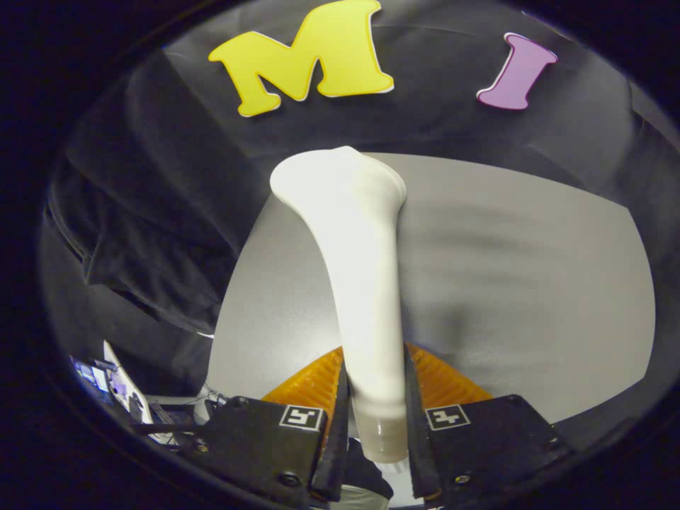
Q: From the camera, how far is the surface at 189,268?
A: 21.1 centimeters
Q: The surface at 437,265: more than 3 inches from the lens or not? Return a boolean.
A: true
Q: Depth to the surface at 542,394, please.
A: 8.0 centimeters
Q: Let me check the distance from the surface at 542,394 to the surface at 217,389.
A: 26.8 centimeters
